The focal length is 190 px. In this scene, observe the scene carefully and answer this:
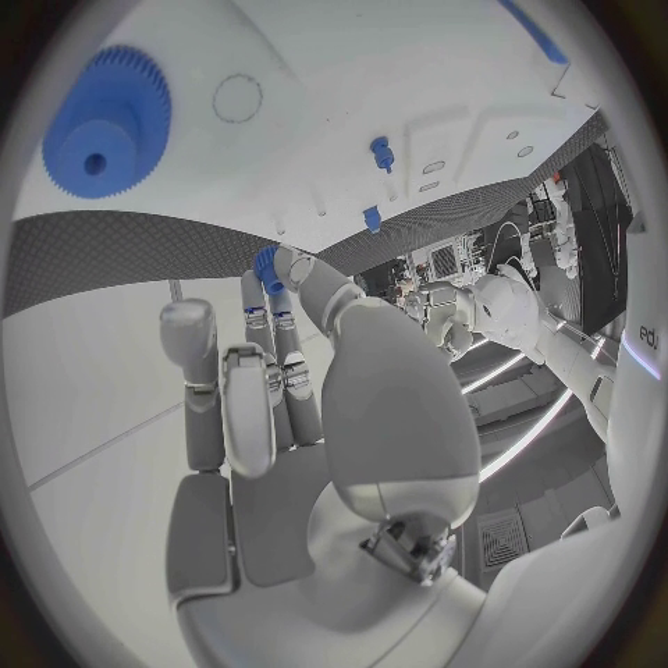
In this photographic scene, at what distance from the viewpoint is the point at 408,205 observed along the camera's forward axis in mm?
237

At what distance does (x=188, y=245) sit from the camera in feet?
0.506

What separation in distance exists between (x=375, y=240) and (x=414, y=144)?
0.861ft

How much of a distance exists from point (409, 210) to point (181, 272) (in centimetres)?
34.1

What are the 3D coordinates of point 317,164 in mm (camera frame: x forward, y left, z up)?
(123, 8, 104)

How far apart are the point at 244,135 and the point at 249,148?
1.0 centimetres

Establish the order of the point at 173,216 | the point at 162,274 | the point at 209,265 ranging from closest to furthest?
1. the point at 173,216
2. the point at 162,274
3. the point at 209,265

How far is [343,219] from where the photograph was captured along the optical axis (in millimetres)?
233

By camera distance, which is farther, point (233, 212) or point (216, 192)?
point (233, 212)

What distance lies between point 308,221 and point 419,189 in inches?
5.49

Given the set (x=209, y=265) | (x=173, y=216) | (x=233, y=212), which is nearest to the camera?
(x=173, y=216)

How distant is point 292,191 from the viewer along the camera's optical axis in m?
0.145

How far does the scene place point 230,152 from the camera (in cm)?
8.3

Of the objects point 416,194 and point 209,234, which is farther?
point 416,194

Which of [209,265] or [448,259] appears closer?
[209,265]

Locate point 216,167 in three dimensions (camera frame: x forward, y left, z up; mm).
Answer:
(89, 70, 84)

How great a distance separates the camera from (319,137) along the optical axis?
0.098 metres

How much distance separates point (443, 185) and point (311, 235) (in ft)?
0.619

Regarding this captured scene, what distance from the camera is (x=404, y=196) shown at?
0.208 metres

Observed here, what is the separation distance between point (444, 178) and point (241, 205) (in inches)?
8.83

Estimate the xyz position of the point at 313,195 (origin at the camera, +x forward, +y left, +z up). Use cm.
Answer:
(16.1, 1.4, 10.6)

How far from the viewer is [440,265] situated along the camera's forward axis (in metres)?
2.708

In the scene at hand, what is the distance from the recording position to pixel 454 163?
14.2cm
